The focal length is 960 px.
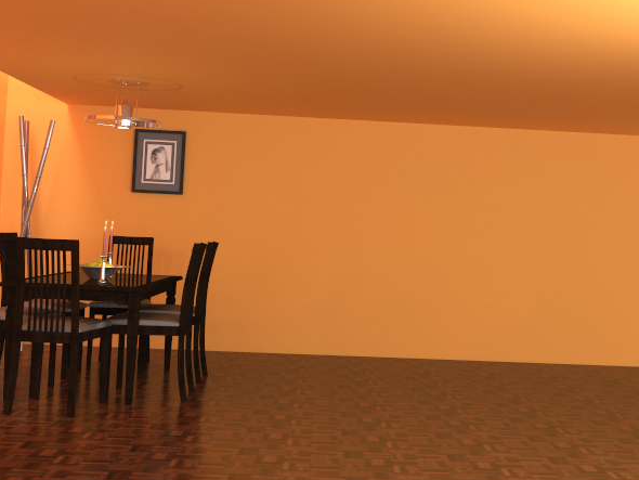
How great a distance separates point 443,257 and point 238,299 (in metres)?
1.51

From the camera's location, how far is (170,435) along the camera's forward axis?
4175 millimetres

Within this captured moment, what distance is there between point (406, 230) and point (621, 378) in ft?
5.99

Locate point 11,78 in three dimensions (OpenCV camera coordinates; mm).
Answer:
(-2188, -1155, 7002)

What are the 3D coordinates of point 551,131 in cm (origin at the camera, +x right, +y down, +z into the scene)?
(172, -80, 698)

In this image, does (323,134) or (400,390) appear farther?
(323,134)

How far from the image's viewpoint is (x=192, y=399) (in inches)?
198

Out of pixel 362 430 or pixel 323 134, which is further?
pixel 323 134

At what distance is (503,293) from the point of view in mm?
6998

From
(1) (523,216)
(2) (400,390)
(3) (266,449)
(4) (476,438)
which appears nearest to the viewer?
(3) (266,449)

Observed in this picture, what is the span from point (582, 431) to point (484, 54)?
6.01 ft

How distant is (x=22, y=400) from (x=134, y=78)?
6.19ft

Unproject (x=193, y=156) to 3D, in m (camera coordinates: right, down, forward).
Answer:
(-0.90, -0.60, 7.00)

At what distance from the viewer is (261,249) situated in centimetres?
700

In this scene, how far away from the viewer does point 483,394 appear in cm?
548

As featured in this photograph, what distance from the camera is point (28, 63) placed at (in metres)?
5.24

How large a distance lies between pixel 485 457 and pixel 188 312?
6.24ft

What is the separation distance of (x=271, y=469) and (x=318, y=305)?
11.1 feet

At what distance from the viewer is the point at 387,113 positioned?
6.49 metres

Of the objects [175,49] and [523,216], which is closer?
[175,49]

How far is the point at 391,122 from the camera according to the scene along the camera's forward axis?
6990 millimetres

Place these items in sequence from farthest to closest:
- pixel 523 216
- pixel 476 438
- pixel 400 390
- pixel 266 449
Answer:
pixel 523 216 > pixel 400 390 > pixel 476 438 > pixel 266 449

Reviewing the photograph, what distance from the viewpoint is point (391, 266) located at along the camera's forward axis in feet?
23.0
